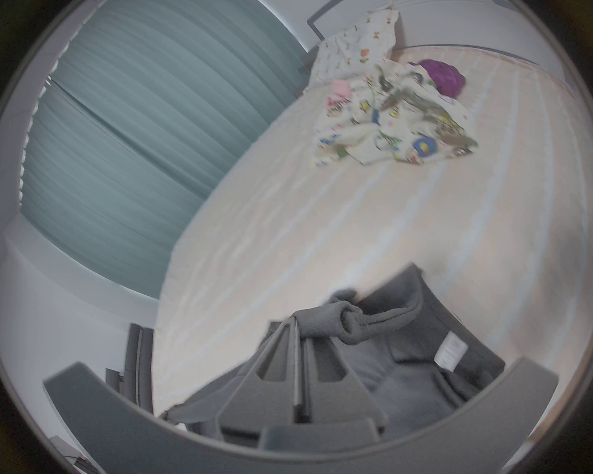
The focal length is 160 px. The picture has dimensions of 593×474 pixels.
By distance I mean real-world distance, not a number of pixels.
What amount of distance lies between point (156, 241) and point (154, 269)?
1.522 ft

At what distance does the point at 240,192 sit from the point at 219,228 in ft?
0.537

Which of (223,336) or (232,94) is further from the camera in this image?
(232,94)

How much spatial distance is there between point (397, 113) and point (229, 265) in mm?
458

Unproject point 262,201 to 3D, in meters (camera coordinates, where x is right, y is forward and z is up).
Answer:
(-0.090, 0.423, 0.094)

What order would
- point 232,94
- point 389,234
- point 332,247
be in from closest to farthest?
point 389,234 < point 332,247 < point 232,94

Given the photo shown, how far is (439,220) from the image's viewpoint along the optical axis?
0.143m

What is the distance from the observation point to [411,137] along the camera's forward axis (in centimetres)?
16.6

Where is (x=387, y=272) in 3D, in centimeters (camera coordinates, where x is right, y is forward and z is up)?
(9.9, 15.8, -3.8)

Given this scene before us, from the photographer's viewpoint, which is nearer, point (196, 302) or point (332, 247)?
point (332, 247)

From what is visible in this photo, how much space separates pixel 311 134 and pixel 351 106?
0.219 meters

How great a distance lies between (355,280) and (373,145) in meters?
0.208

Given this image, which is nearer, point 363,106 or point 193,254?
point 363,106

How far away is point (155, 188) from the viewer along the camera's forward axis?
112.4cm

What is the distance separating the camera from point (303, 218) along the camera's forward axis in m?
0.286

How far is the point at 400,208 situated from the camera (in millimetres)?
180

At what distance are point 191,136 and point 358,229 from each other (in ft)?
4.896

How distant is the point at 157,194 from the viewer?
3.794 feet

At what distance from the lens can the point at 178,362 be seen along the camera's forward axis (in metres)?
0.343

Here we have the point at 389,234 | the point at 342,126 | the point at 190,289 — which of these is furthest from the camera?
the point at 190,289

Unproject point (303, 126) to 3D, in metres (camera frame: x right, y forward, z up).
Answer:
(0.029, 0.532, 0.416)

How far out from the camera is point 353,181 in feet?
0.818

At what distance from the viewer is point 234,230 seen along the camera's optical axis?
45.7 cm
